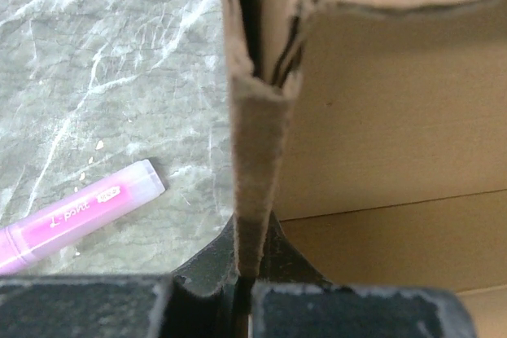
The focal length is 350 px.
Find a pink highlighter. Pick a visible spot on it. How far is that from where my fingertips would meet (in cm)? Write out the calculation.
Where the fingertips would meet: pixel (259, 214), depth ≈ 14.9 cm
Pink highlighter: pixel (2, 252), depth ≈ 17.3 cm
Forward = object depth - fingertip depth = 17.3 - 14.9 = 2.4 cm
Right of the fingertips ≈ -12.9 cm
Down from the fingertips ≈ 2.2 cm
Straight-line distance = √(forward² + right² + down²) = √(2.4² + (-12.9)² + 2.2²) = 13.3 cm
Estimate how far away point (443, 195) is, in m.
0.217
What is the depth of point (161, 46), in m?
0.229
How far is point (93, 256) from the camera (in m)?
0.195
